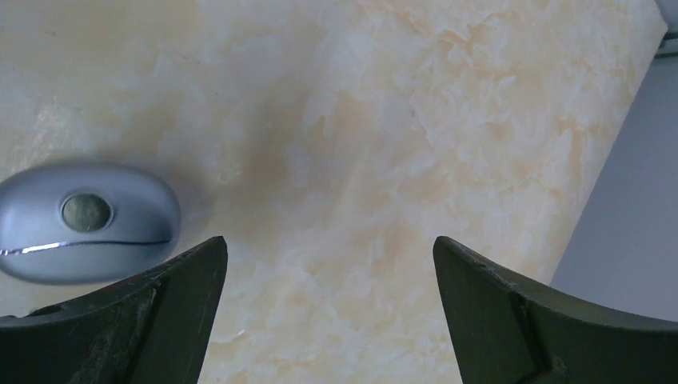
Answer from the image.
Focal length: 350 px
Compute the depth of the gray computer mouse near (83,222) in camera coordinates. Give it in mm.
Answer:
125 millimetres.
